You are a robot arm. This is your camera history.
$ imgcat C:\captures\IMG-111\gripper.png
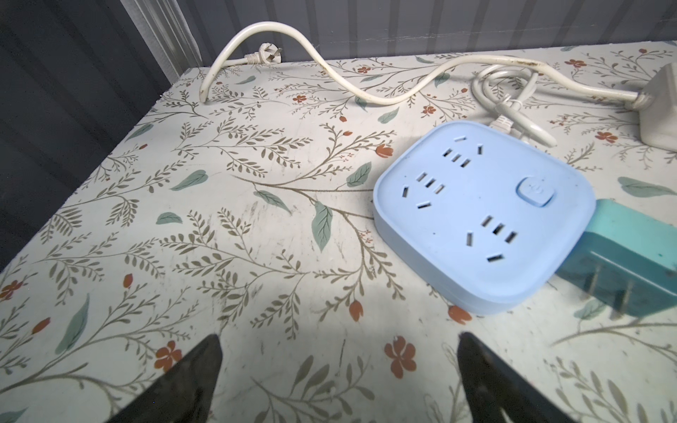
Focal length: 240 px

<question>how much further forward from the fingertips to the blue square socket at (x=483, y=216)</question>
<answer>Estimated 5.3 centimetres.</answer>
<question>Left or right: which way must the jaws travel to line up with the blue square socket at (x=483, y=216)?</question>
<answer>Should be right.</answer>
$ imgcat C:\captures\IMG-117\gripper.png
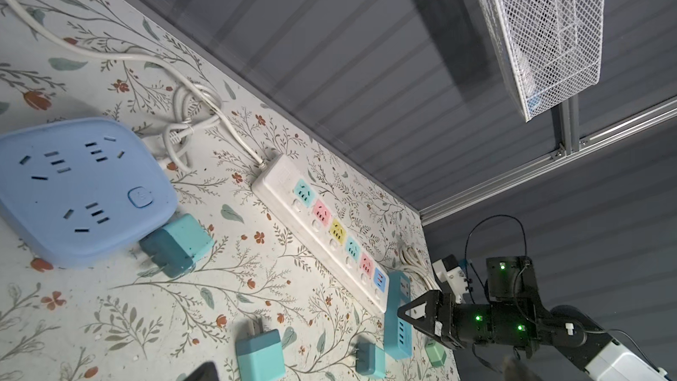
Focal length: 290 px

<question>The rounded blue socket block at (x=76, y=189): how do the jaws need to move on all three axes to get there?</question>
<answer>Should be 21.2 centimetres to the left, 0.7 centimetres up and 14.2 centimetres forward.</answer>
